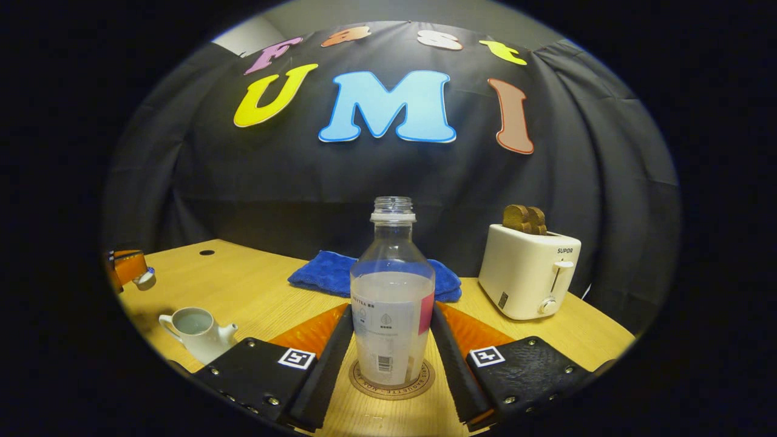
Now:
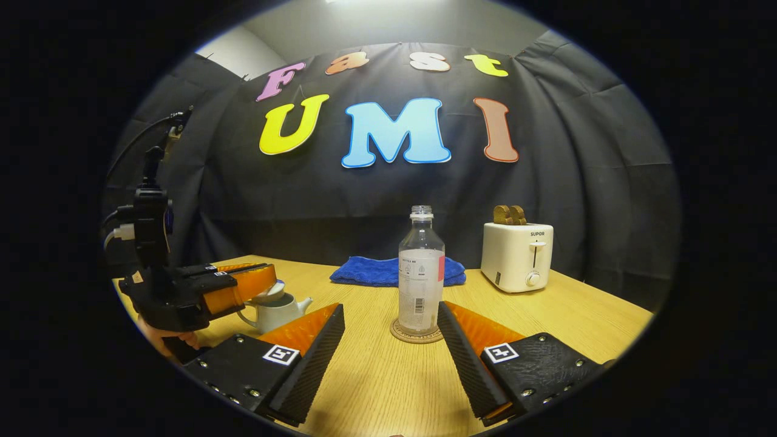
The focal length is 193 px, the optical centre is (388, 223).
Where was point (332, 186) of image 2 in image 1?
[305, 163]
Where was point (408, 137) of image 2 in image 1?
[404, 110]
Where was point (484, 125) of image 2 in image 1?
[498, 107]
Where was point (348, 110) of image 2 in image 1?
[336, 79]
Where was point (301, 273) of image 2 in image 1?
[259, 269]
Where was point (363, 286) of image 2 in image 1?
[329, 295]
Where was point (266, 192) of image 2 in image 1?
[235, 169]
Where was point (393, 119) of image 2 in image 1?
[388, 89]
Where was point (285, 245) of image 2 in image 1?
[249, 232]
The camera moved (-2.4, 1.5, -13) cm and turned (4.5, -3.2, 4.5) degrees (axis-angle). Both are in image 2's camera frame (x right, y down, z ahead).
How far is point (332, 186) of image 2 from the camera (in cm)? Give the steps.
Same point in image 1: (305, 163)
Lens distortion: too large to triangulate
Estimated depth ≈ 63.9 cm
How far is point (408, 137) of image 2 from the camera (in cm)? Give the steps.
Same point in image 1: (404, 110)
Lens distortion: too large to triangulate
Estimated depth ≈ 60.2 cm
